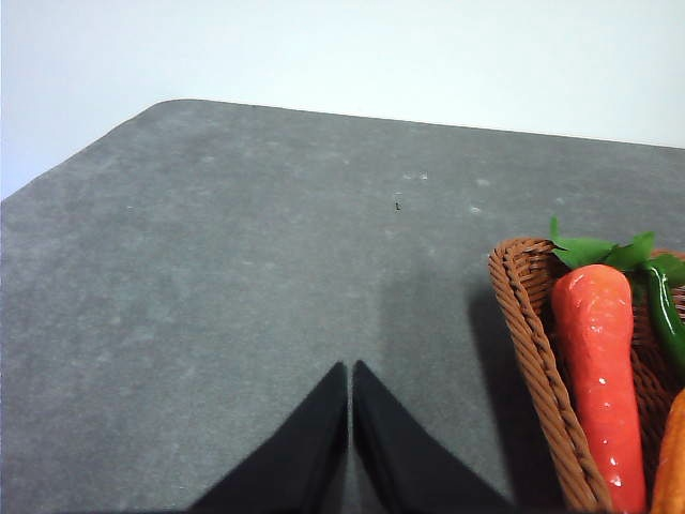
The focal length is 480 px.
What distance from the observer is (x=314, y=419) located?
0.310 feet

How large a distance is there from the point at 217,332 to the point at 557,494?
0.21m

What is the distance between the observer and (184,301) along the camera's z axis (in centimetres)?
33.2

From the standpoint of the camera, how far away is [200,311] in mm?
324

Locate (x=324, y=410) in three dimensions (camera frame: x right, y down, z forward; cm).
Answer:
(-0.6, 3.1, 9.8)

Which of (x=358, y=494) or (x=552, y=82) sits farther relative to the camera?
(x=552, y=82)

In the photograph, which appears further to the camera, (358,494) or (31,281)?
(31,281)

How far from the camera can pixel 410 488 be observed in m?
0.07

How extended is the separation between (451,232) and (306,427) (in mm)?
374

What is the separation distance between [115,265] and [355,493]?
9.64 inches

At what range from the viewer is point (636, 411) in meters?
0.23

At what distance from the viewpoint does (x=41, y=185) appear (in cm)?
45.3

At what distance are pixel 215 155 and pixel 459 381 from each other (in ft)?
1.30

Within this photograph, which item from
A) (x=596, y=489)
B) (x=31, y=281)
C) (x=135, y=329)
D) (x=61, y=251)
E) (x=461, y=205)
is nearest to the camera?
(x=596, y=489)

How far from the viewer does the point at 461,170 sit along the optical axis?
58.4 cm

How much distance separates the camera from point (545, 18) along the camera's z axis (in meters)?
0.64

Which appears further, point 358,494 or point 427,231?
point 427,231

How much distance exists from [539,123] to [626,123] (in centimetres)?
12.5

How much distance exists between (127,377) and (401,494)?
243 millimetres

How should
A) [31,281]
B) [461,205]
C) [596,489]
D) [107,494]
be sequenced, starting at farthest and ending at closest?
[461,205] > [31,281] > [107,494] > [596,489]

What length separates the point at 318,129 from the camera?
0.68 m

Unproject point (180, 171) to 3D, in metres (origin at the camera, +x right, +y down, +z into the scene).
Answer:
(-0.183, -0.088, 0.508)

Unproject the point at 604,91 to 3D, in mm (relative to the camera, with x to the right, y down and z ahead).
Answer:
(351, -233, 693)
